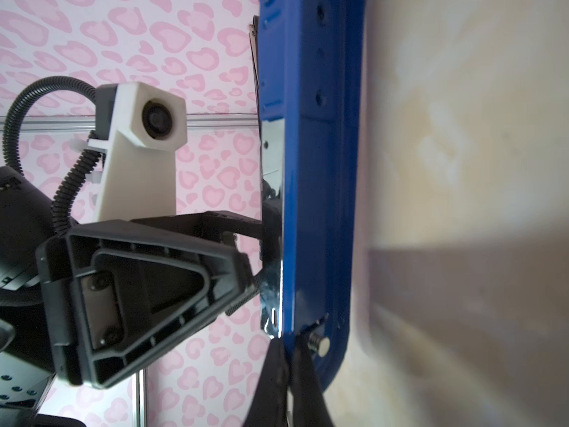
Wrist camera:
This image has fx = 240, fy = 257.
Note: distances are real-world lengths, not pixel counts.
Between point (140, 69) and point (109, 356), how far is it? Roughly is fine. About 26 inches.
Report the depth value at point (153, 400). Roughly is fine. Roughly 28 inches.
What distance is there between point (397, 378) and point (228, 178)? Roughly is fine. They're about 31 inches apart.
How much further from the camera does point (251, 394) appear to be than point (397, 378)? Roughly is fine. Estimated 26 inches.
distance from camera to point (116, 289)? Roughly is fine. Estimated at 4 inches.
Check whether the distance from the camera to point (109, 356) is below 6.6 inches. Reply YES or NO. YES
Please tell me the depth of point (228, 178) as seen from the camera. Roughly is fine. Depth: 32 inches.
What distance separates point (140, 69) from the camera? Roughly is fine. Roughly 22 inches from the viewpoint.
